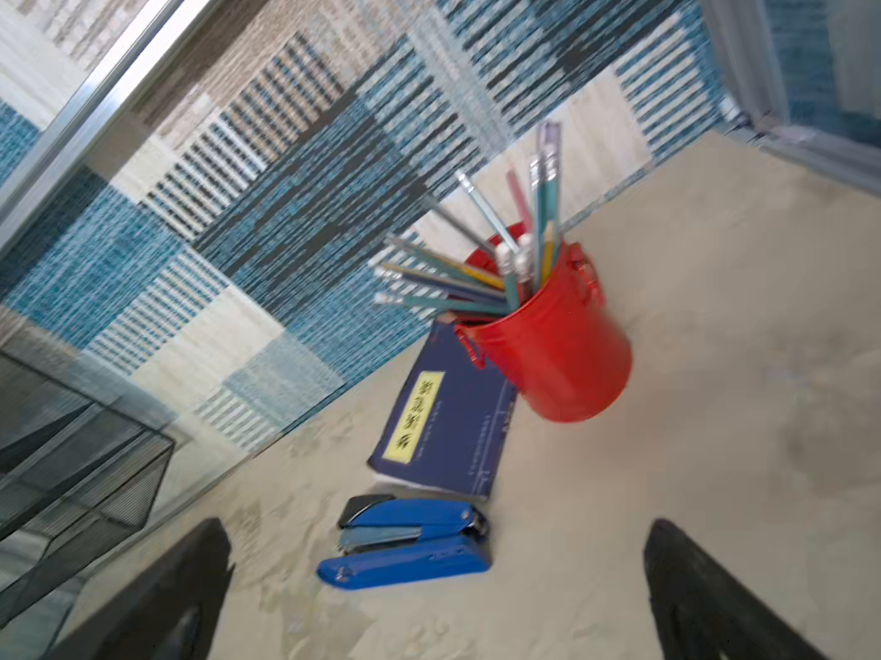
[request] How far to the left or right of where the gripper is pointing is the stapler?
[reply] Left 1.9 cm.
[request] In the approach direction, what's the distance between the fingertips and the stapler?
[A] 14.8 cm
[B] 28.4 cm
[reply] [A]
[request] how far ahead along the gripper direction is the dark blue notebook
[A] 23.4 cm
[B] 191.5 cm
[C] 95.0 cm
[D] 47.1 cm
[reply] [A]
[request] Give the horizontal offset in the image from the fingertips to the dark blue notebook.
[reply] Right 1.1 cm.
